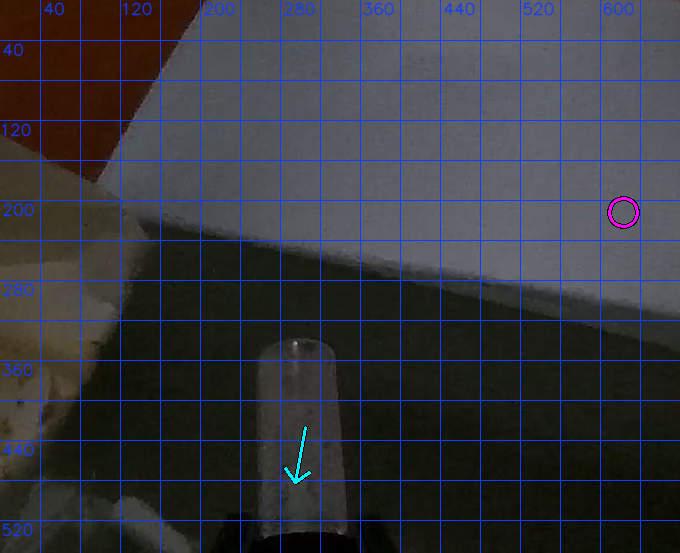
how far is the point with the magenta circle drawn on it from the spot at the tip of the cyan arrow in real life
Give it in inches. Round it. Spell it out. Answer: Nine inches.
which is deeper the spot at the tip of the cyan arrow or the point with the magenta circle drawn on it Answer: The point with the magenta circle drawn on it.
